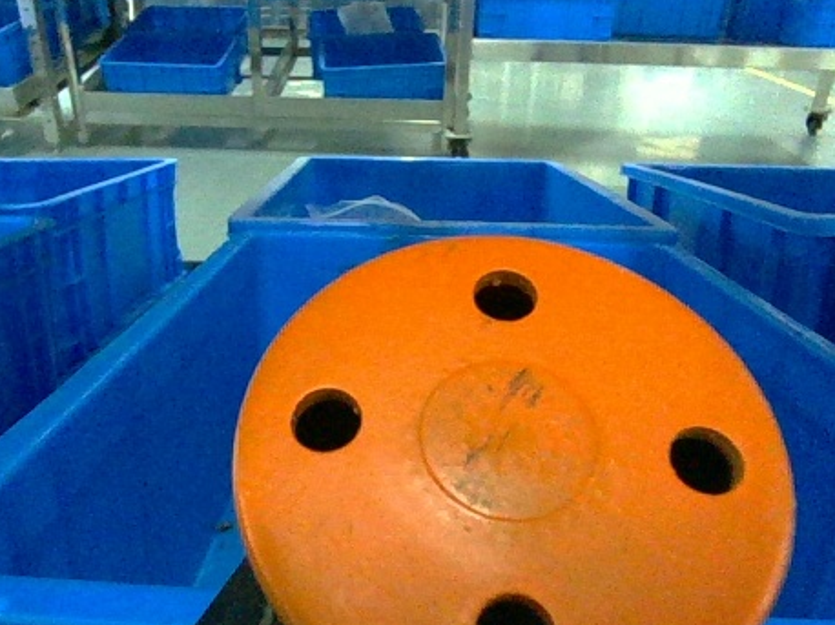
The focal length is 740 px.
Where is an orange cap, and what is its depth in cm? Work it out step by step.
Location: (515, 487)
Edge pixels: (259, 367), (763, 619)
Span in pixels = sqrt((763 - 259)**2 + (619 - 367)**2) = 563 px
Actual span ~ 5.0 cm
Distance from the camera = focal length * actual span / span in pixels = 740 * 5.0 / 563 = 6.6 cm
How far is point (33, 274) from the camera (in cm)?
56.5
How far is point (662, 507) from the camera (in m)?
0.06
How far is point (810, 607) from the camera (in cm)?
31.6
